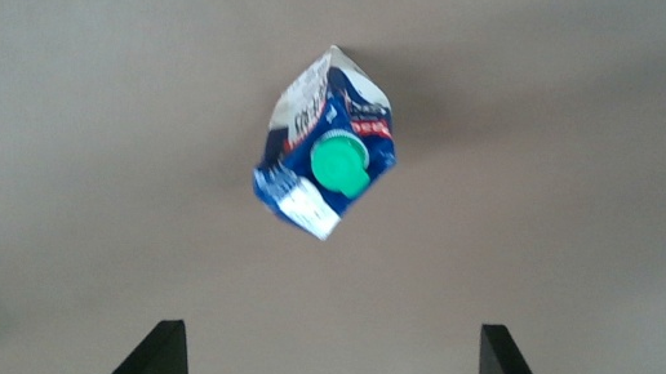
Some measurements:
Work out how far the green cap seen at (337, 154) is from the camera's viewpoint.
Close to 29.0 centimetres.
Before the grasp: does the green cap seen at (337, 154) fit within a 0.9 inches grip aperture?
No
